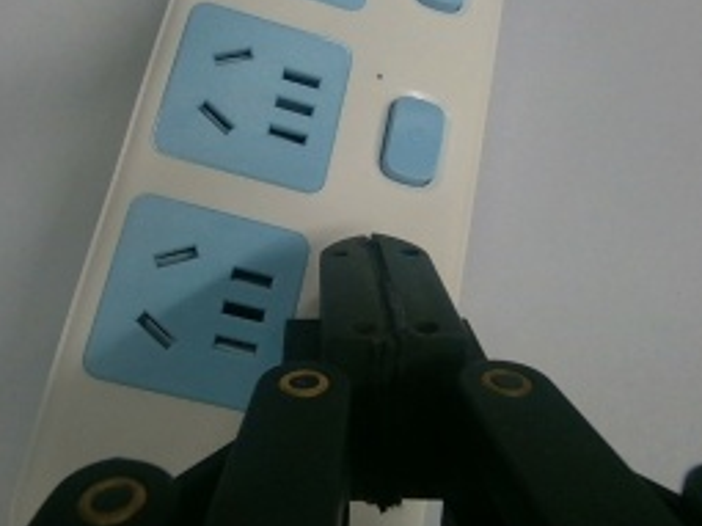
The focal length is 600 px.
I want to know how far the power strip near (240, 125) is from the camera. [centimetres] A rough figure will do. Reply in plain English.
The depth of the power strip near (240, 125) is 12 cm.
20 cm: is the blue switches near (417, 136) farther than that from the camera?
Nope.
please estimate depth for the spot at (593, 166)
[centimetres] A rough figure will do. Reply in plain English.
The range from the camera to the spot at (593, 166) is 17 cm.
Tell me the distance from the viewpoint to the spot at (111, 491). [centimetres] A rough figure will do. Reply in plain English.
In this image, the depth of the spot at (111, 491) is roughly 6 cm.
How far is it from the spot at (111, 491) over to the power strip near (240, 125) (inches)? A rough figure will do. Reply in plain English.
Taking depth into account, the spot at (111, 491) and the power strip near (240, 125) are 3 in apart.
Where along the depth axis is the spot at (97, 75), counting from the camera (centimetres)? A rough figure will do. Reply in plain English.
The distance from the camera to the spot at (97, 75) is 14 cm.
